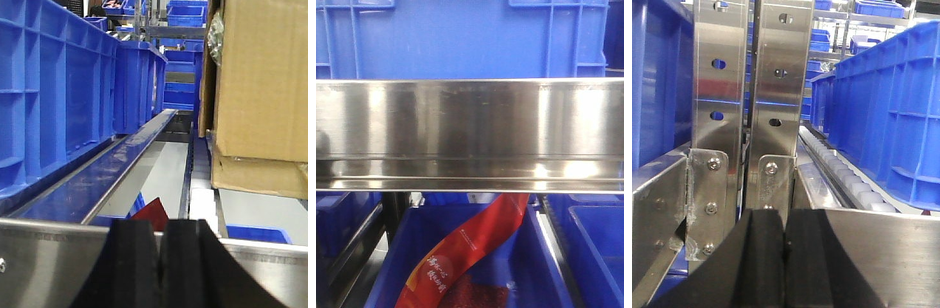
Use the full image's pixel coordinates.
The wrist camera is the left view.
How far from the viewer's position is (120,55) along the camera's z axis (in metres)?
0.641

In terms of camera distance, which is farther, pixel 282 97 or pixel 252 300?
pixel 282 97

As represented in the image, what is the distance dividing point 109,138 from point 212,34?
0.324 m

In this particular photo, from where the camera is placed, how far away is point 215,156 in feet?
1.170

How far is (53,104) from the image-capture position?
369 mm

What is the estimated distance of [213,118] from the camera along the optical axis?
1.271 feet

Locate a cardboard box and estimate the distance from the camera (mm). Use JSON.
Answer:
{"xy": [302, 70], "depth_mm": 319}

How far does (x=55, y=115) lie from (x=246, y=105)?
192 mm

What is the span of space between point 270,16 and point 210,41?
0.184 ft

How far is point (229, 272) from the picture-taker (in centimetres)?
8.4

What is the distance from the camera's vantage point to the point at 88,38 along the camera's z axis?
452mm

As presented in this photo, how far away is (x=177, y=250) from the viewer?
95 mm

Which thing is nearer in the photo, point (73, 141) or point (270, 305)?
point (270, 305)

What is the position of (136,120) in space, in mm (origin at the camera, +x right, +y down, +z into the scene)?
(-34, -64, 688)

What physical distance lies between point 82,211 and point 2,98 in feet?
0.350

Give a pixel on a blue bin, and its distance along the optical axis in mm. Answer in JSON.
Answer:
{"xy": [3, 85], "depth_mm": 280}

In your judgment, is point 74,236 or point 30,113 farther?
point 30,113

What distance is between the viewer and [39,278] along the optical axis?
0.212 m

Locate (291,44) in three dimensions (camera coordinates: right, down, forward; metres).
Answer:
(0.120, -0.096, 0.318)
